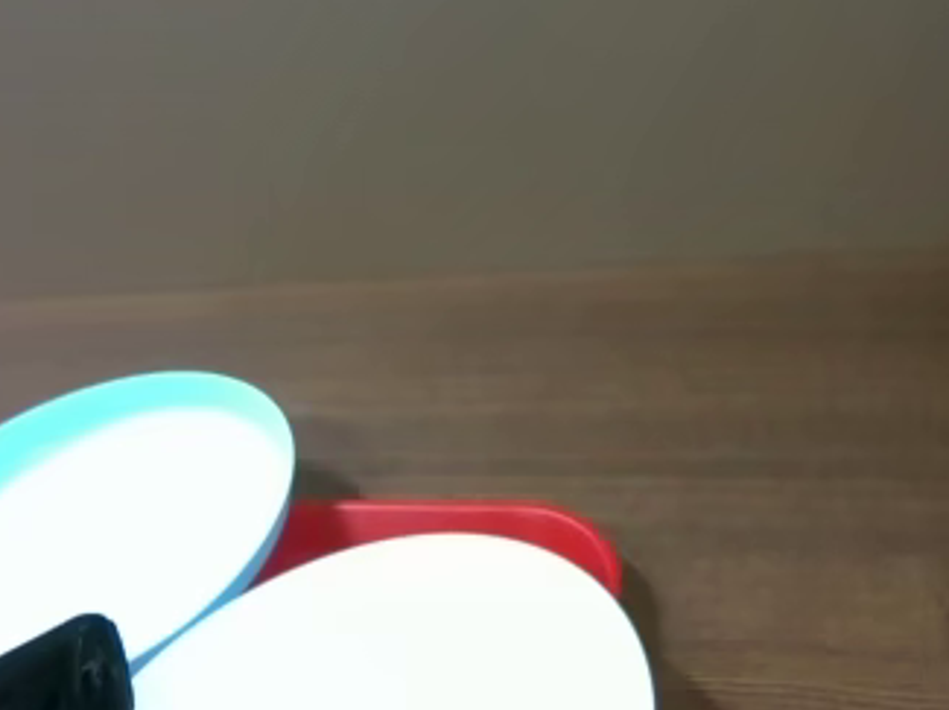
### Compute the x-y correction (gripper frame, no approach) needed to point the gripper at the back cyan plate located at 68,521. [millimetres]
left: 230 millimetres, then down: 185 millimetres

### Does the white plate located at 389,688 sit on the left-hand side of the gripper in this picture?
yes

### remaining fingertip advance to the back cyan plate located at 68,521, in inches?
10.5 inches

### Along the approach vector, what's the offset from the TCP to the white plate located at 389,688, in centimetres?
16.0 centimetres

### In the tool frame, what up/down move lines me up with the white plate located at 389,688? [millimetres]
down: 170 millimetres

